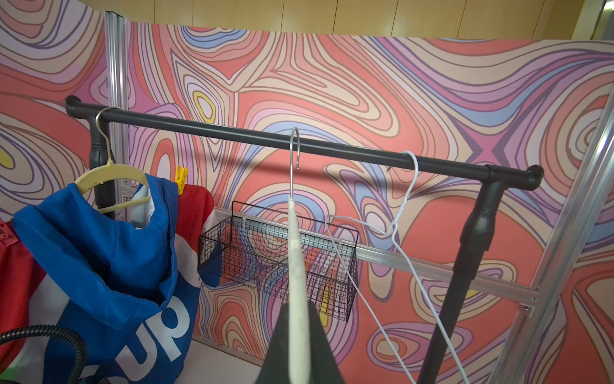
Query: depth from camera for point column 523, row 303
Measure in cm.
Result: 49.5
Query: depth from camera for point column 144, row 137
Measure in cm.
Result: 71.6
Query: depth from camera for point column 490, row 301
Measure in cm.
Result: 54.1
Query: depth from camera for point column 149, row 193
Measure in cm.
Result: 40.1
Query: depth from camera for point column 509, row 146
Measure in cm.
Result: 48.3
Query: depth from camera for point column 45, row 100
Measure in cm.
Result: 53.7
